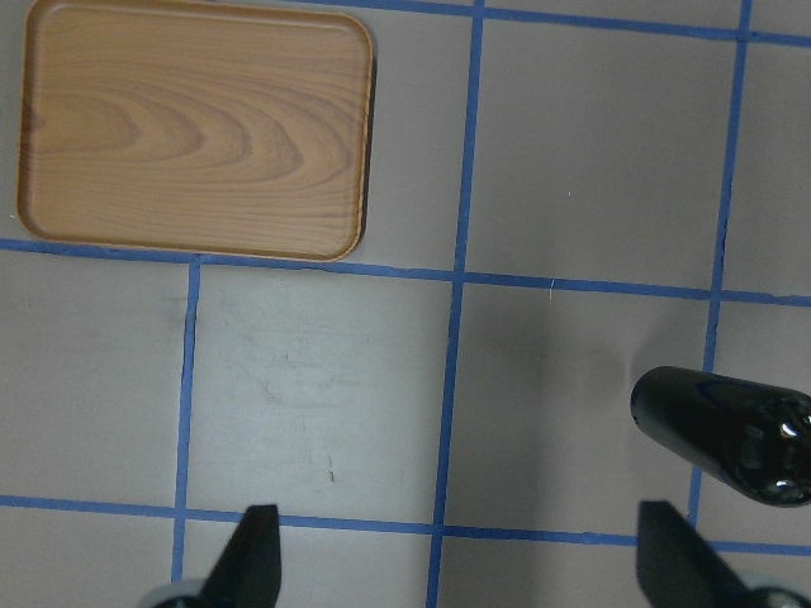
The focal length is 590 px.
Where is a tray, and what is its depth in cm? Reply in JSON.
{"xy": [190, 126], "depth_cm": 52.7}
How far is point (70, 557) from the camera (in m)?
0.546
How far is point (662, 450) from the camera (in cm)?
55.3
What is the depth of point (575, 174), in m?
0.538
